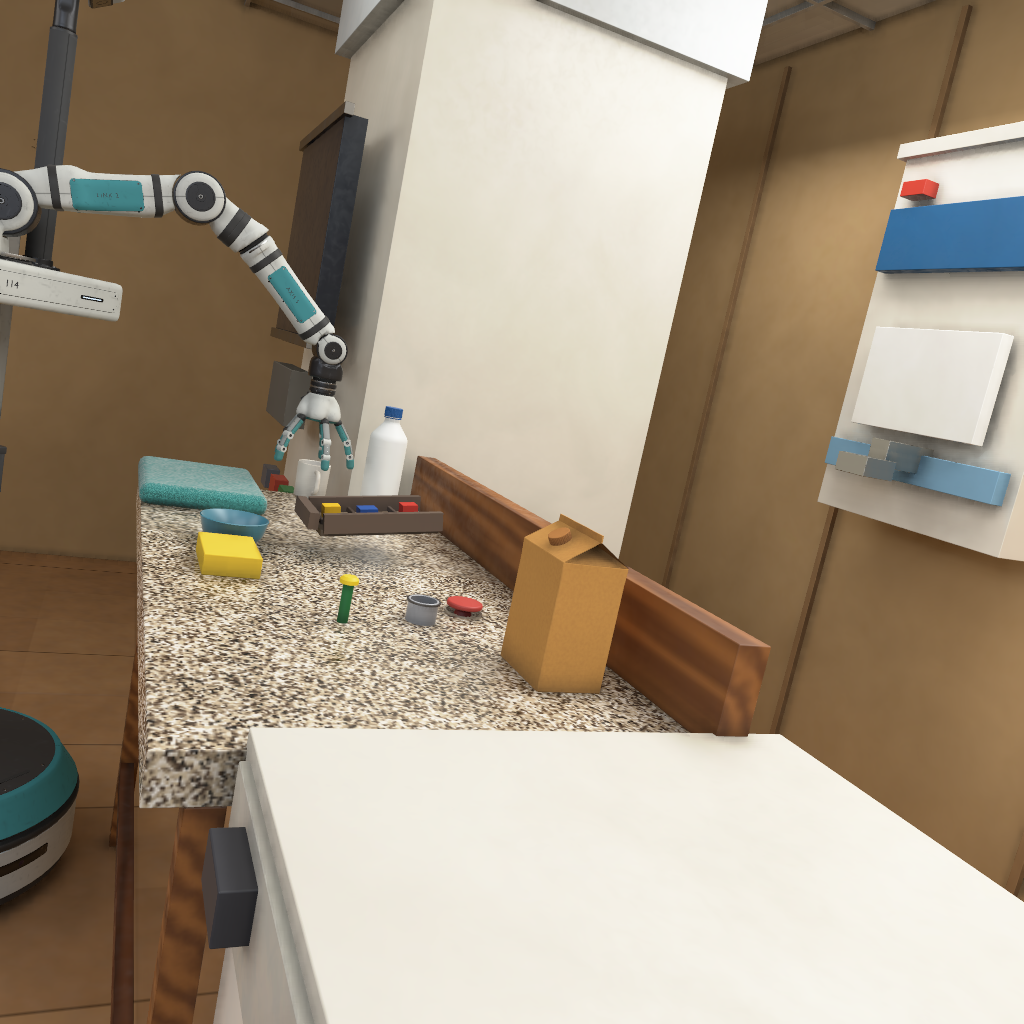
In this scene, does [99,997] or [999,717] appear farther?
[999,717]

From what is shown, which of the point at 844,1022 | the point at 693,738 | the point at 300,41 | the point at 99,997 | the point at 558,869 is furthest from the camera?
the point at 300,41

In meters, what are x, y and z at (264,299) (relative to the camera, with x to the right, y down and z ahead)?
(-1.216, -1.044, 4.304)

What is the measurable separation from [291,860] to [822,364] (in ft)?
9.02

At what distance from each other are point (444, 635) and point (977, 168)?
6.369 ft

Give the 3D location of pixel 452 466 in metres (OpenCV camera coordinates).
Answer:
(-0.161, -0.123, 2.366)

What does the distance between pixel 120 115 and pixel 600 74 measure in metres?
2.63

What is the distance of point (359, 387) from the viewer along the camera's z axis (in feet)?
7.51

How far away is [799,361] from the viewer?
122.01 inches

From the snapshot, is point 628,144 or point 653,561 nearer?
point 628,144

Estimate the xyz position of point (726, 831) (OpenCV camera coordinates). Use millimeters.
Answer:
(206, 307, 841)

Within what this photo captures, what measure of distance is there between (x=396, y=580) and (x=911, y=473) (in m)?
1.47

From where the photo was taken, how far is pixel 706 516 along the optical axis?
3.48 meters

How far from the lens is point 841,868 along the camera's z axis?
815 mm

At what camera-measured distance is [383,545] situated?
1812 millimetres

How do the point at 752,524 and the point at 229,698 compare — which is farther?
the point at 752,524

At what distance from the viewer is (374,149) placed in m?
2.45

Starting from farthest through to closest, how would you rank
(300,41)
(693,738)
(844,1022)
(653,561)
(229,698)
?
1. (300,41)
2. (653,561)
3. (693,738)
4. (229,698)
5. (844,1022)

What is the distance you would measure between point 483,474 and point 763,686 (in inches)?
53.95

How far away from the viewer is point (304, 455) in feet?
9.32

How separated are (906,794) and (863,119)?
7.150 ft

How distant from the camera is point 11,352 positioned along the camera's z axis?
3.94 m

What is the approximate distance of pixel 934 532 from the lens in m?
2.26
